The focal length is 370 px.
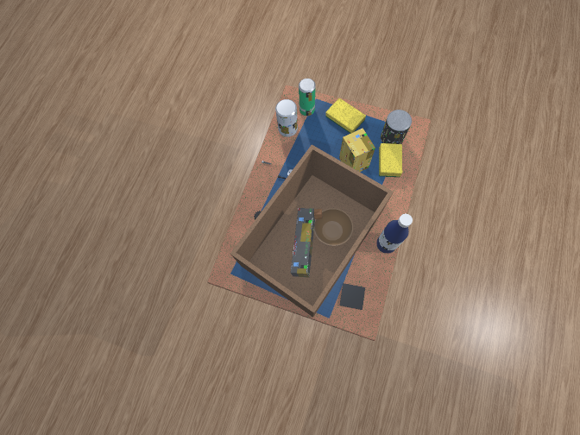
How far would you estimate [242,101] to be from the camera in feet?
7.331

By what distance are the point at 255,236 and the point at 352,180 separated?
0.317 metres

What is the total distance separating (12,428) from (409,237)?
7.017 feet

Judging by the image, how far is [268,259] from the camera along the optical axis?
111.0cm

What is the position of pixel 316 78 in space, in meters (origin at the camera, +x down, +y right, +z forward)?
(-0.853, 0.161, 2.262)

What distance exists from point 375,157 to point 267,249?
459mm

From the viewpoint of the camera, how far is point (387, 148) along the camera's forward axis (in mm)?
1179

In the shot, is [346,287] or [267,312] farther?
[267,312]

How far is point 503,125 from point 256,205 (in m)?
1.667

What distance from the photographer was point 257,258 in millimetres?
1113

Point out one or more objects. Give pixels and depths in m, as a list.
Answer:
- bowl (333, 227): 1.129 m
- can (286, 117): 1.135 m
- box (303, 242): 1.031 m

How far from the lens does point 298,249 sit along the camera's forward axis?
1027mm

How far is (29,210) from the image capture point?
2069 millimetres

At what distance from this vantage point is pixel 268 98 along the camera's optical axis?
2231mm

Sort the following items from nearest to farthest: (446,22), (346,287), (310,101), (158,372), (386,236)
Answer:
1. (386,236)
2. (346,287)
3. (310,101)
4. (158,372)
5. (446,22)

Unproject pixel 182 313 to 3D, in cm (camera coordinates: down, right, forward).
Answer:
(48.7, -54.3, 184.5)

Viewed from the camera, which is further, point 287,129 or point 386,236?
point 287,129

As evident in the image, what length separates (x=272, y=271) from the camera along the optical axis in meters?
1.098
